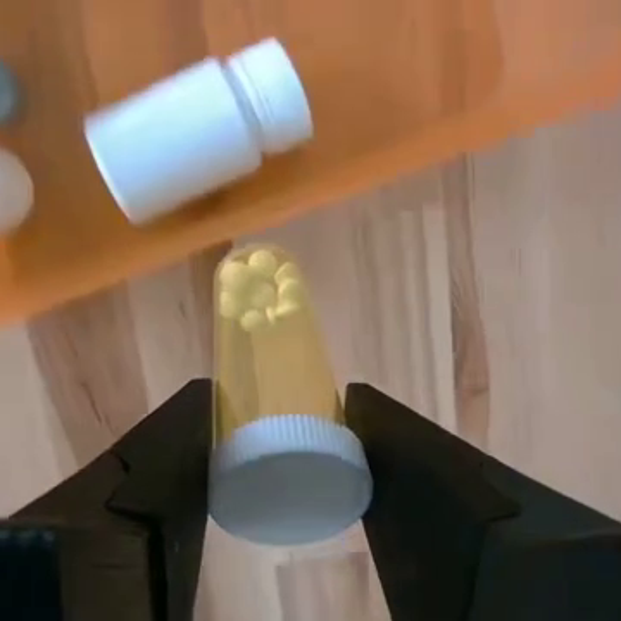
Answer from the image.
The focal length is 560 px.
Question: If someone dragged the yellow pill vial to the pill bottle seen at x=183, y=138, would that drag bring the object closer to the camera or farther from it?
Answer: farther

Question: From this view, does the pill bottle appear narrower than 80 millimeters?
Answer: yes

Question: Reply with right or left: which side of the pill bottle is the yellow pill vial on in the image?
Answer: right

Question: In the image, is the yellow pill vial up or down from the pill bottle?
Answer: down

